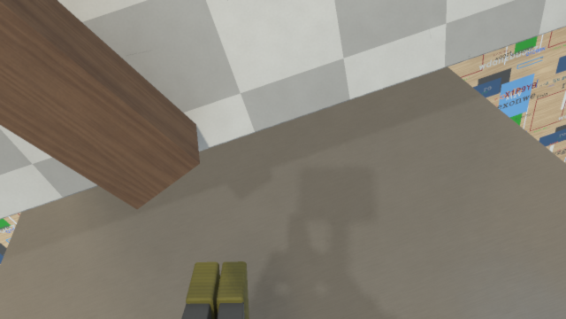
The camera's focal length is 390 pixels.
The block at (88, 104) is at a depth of 0.152 metres.
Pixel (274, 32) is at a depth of 0.185 metres.
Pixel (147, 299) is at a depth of 0.501 metres.
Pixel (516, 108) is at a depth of 1.223 metres.
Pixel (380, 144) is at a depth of 0.603 metres.
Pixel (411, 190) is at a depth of 0.524 metres.
